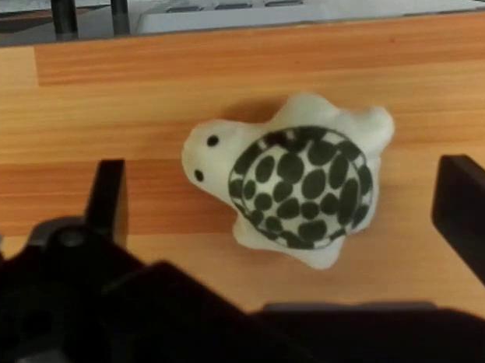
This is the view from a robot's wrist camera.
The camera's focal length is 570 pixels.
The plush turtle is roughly 68mm across.
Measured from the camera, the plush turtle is 179mm away.
